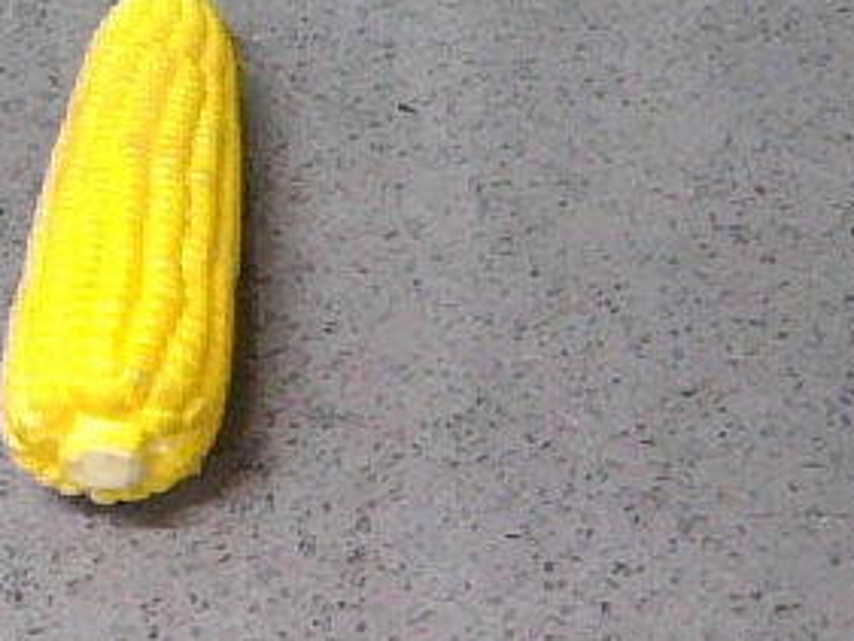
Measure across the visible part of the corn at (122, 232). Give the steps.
True span ≈ 4.9 cm
Edge pixels: (34, 216), (237, 253)
Span in the image = √((237 - 34)² + (253 - 216)²) = 206 px
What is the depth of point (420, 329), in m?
0.37
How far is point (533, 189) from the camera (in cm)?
40.5
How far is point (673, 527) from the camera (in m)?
0.33
